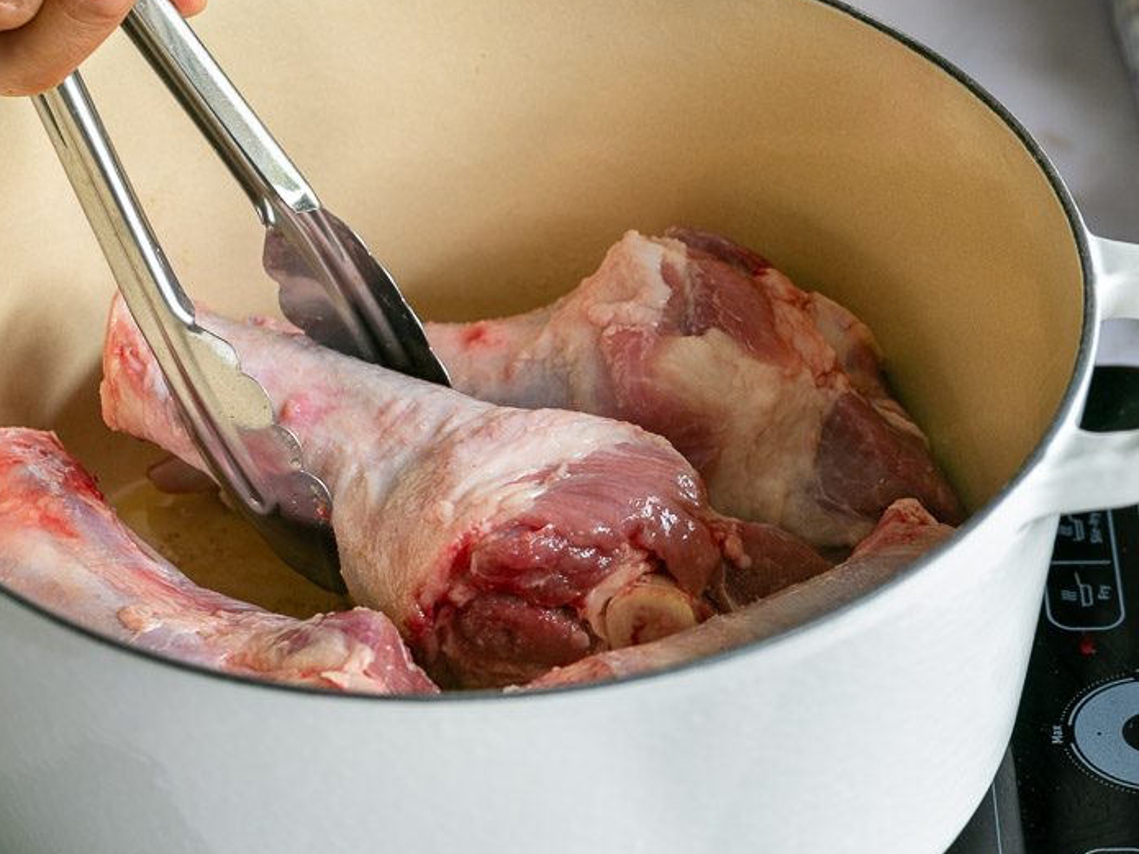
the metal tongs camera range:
75.3 centimetres
